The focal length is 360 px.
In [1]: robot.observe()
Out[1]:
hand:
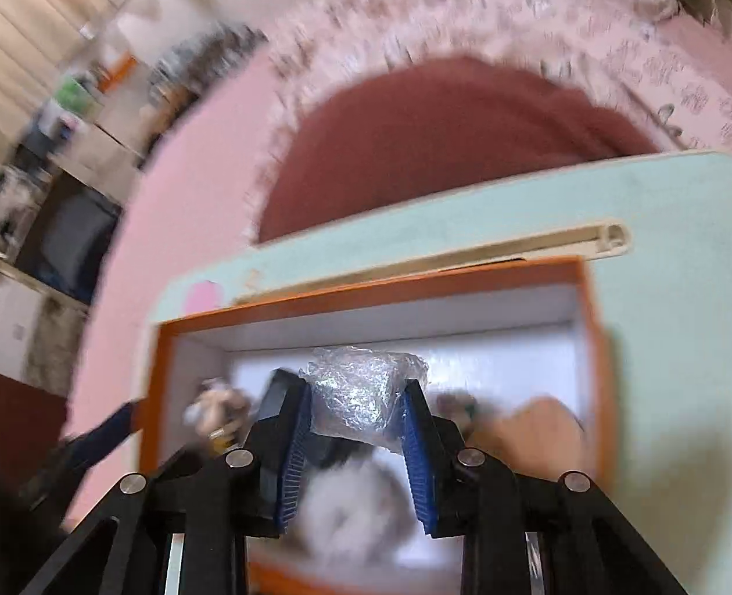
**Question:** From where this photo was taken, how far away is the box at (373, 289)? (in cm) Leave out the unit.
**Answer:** 15.5

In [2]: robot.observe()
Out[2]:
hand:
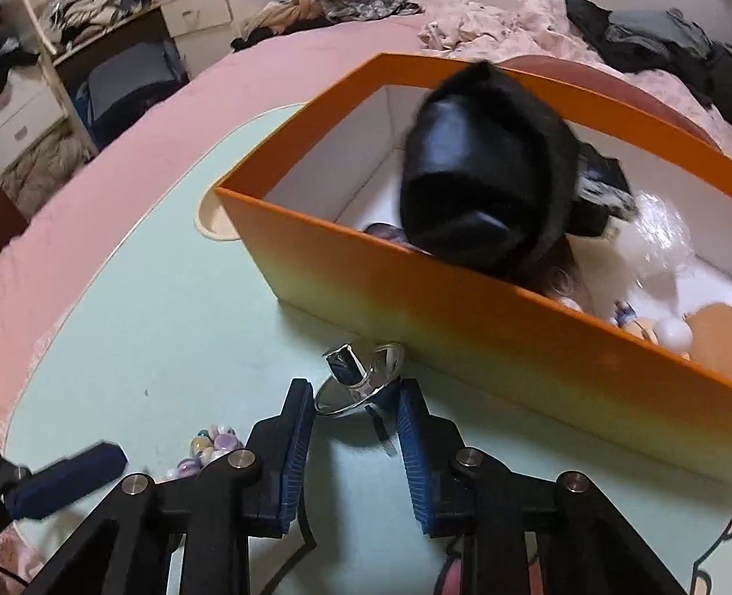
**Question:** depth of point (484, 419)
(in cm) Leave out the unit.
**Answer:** 12.2

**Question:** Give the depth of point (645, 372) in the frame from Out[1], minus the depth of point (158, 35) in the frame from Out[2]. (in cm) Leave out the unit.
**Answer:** -90.6

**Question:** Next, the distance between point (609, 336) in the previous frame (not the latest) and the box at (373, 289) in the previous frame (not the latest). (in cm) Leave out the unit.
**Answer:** 12.0

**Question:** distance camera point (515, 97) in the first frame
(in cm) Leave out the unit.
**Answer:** 20.6

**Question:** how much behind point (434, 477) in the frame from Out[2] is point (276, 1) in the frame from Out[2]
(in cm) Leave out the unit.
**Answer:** 83.4

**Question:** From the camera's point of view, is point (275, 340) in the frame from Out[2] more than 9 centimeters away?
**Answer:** Yes.

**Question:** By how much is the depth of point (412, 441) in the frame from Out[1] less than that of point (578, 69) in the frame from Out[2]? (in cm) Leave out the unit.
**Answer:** 11.4

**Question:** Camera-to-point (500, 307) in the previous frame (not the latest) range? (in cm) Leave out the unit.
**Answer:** 15.7

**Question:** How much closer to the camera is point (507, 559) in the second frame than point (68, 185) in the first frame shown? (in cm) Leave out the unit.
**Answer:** 108.1

